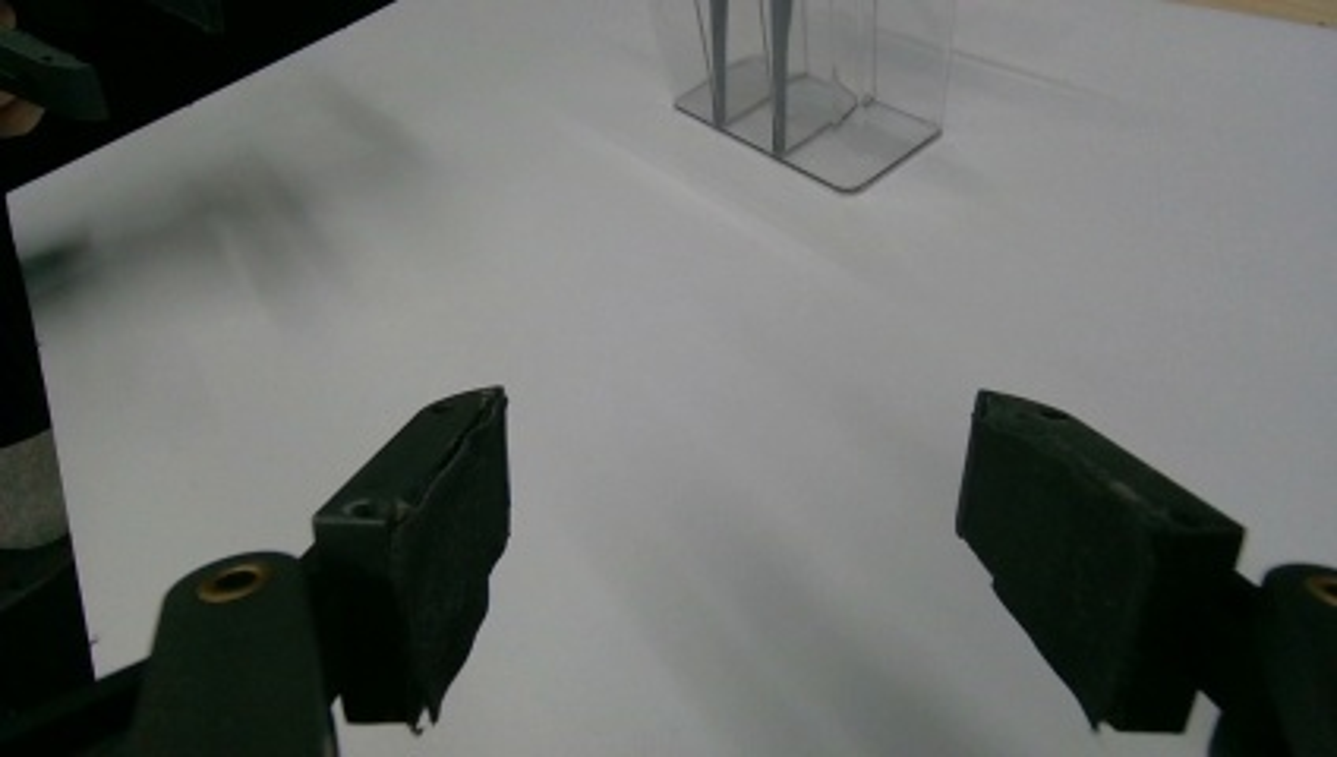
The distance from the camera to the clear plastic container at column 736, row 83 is 29.4 centimetres.
